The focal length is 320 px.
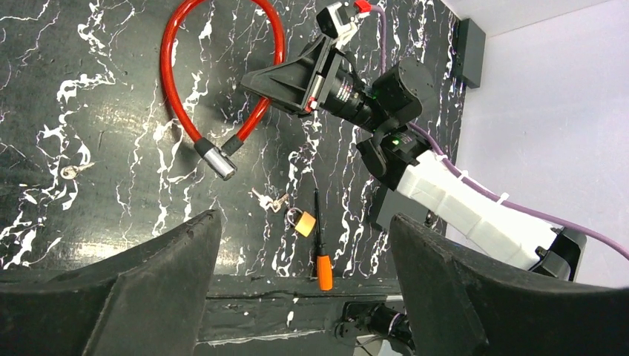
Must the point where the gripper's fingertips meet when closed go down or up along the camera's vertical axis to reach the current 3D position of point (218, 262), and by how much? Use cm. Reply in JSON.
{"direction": "down", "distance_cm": 10.4}

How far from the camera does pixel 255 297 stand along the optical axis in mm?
527

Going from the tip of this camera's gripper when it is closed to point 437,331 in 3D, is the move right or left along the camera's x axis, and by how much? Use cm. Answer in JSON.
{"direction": "right", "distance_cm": 4.1}

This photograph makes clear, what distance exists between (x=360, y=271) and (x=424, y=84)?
0.421 m

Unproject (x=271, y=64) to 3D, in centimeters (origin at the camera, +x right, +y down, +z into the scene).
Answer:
(-6.0, -19.1, 52.2)

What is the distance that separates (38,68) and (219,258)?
12.55 inches

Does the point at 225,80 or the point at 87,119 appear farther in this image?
the point at 225,80

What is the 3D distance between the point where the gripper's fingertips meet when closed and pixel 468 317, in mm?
85

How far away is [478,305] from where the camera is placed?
0.072 metres

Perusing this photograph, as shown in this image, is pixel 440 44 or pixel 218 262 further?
pixel 440 44

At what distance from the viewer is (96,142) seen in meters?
0.382

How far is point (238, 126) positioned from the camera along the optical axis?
0.491 metres

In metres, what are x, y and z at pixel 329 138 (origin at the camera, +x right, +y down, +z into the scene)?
(0.039, -0.080, 0.604)

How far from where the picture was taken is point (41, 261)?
356 millimetres

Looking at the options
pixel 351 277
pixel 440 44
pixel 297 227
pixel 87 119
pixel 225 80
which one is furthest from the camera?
pixel 440 44

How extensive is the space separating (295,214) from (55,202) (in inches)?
13.20

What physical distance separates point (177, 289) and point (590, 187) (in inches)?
33.87

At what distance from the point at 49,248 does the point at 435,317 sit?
1.397 feet

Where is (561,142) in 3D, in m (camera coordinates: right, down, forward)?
(0.583, -0.090, 0.731)

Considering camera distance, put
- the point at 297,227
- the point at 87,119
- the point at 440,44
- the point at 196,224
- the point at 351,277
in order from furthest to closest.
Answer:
the point at 440,44, the point at 351,277, the point at 297,227, the point at 87,119, the point at 196,224

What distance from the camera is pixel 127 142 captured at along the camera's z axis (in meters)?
0.402

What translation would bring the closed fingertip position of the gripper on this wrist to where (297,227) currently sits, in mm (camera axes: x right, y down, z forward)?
(-18, 62, 403)

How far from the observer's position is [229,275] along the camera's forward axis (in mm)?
495

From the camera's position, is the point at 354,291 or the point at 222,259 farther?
the point at 354,291

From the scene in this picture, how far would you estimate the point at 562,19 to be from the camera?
0.779 metres

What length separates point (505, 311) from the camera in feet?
0.204

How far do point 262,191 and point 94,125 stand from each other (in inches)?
9.61
